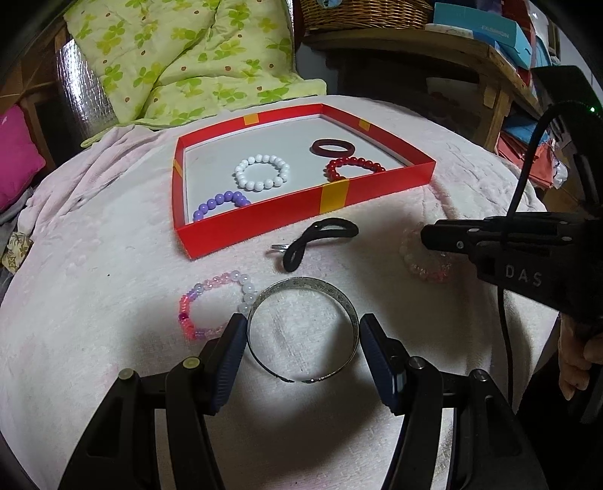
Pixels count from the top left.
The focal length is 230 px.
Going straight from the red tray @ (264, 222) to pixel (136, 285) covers 4.9 inches.
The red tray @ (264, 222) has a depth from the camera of 6.9 inches.
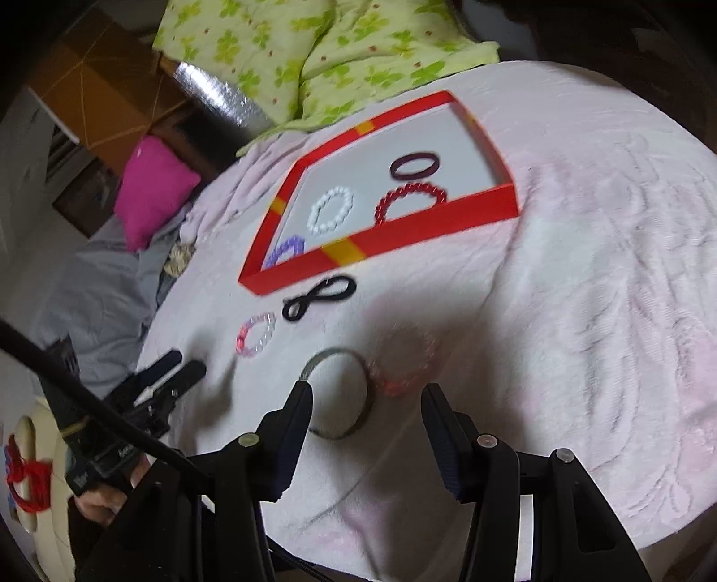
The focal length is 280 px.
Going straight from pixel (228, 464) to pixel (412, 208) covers 8.6 inches.
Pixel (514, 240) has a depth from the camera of 6.1 inches.
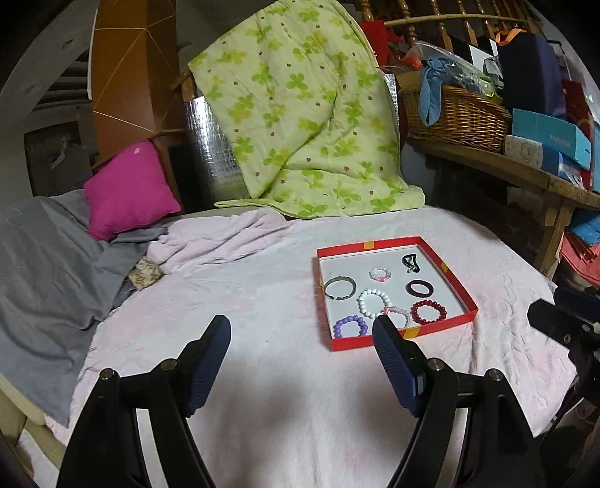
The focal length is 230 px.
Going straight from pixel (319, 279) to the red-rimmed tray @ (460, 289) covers 11.7 inches.
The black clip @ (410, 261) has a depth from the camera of 19.0 inches.
